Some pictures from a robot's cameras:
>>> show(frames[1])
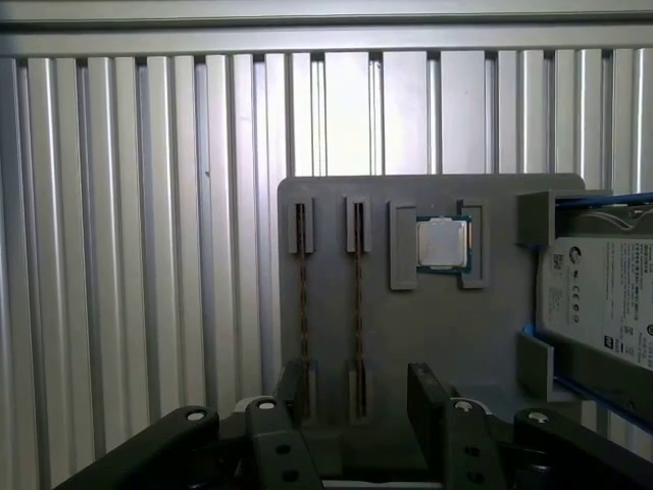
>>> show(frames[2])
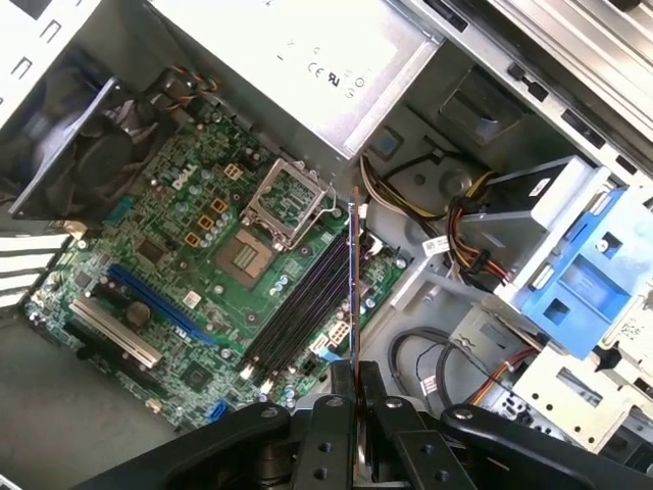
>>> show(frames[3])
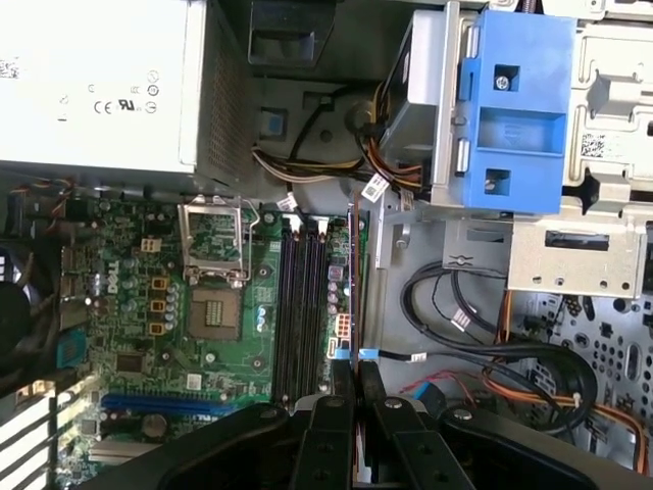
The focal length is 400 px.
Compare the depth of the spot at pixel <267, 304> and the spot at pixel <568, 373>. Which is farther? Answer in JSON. {"result": "spot at pixel <267, 304>"}
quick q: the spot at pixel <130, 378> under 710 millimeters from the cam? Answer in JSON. {"result": true}
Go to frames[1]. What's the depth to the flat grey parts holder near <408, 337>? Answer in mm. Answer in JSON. {"result_mm": 271}
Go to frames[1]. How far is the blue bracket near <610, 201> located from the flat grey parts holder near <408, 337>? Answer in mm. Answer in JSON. {"result_mm": 140}
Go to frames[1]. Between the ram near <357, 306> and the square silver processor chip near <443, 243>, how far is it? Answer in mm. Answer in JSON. {"result_mm": 69}
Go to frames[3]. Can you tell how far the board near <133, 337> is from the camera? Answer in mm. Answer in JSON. {"result_mm": 327}
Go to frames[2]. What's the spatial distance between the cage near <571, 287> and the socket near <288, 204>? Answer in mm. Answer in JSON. {"result_mm": 223}
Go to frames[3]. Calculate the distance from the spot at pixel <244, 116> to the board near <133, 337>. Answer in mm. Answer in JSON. {"result_mm": 199}
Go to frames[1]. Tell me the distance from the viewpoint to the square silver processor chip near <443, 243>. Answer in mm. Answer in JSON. {"result_mm": 260}
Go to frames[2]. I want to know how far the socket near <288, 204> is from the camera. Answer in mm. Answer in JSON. {"result_mm": 351}
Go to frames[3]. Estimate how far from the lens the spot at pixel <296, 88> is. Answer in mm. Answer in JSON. {"result_mm": 327}
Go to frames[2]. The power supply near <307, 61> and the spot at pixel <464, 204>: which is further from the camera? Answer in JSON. {"result": "spot at pixel <464, 204>"}
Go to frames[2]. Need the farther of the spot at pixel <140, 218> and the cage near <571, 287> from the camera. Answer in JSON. {"result": "spot at pixel <140, 218>"}
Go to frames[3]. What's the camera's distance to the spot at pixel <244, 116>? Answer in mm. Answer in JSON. {"result_mm": 270}
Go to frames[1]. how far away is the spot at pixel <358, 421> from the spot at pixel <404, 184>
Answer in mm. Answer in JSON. {"result_mm": 155}
